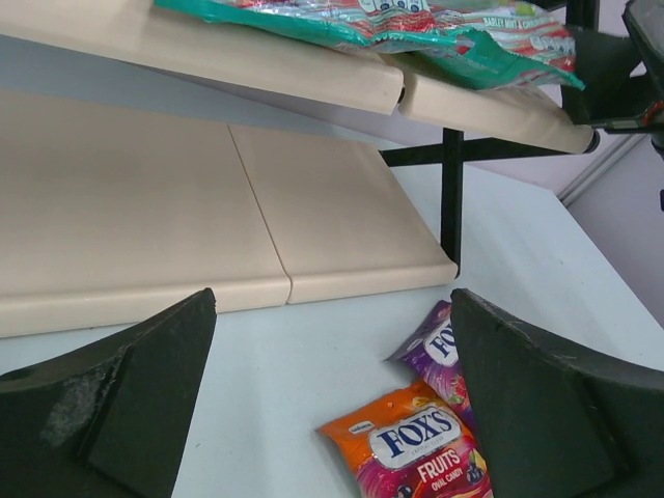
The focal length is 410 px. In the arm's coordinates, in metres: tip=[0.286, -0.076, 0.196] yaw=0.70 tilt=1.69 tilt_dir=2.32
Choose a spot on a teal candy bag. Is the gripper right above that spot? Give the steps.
Teal candy bag: at (482, 44)
Spot straight below the gripper: (221, 463)
Offset right in the picture ~ 0.059 m
Offset up in the picture ~ 0.146 m
Picture right, in the arm's axes = (cos(yaw), sin(yaw)) = (cos(0.70), sin(0.70)) = (0.765, 0.644)
Picture up, in the arm's axes = (-sin(yaw), cos(yaw)) = (-0.644, 0.765)
Move = offset right * picture right + offset up * picture up = 0.059 * (0.765, 0.644) + 0.146 * (-0.644, 0.765) = (-0.049, 0.150) m
Goal = tip + move = (0.286, -0.076) + (-0.049, 0.150) = (0.237, 0.074) m
Length of the move = sqrt((-0.049)**2 + 0.150**2) = 0.158 m
Lined up (within 0.02 m)? 0.158 >= 0.02, so no
